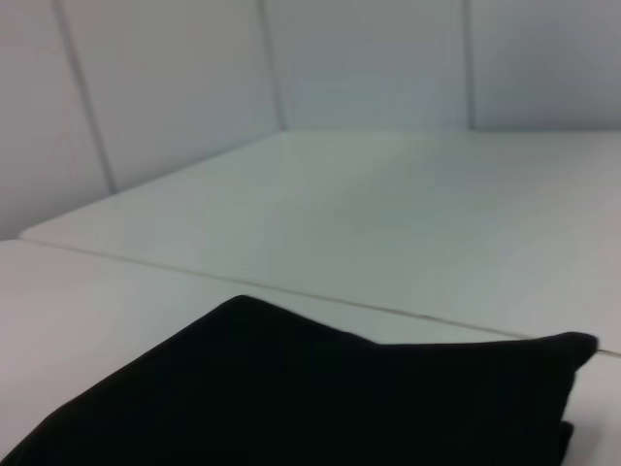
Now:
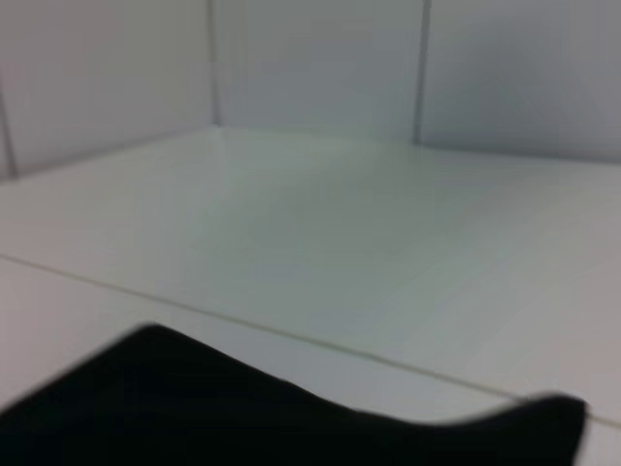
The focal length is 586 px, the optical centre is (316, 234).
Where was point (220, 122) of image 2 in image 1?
[285, 128]
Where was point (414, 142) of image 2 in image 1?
[468, 127]
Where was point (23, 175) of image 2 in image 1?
[121, 190]
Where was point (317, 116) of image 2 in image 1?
[374, 113]
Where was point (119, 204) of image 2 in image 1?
[204, 208]
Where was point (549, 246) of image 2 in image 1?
[594, 211]
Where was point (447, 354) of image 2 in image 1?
[492, 308]
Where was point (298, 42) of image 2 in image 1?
[351, 46]
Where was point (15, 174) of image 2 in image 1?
[113, 190]
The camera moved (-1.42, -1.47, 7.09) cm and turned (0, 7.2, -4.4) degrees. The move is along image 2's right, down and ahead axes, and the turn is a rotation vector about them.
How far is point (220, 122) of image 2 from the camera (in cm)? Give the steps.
Same point in image 1: (285, 128)
Lens distortion: small
With the camera's turn undone = (285, 128) rotated by (0, -7.2, 4.4) degrees = (219, 122)
Shift in x = 219 - 220 = -1 px, too small to triangulate
Estimated depth ≈ 112.1 cm
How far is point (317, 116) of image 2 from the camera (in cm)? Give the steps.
Same point in image 1: (374, 113)
Lens distortion: small
With the camera's turn undone = (374, 113) rotated by (0, -7.2, 4.4) degrees = (309, 116)
Shift in x = 309 - 317 = -8 px, too small to triangulate
Estimated depth ≈ 100.5 cm
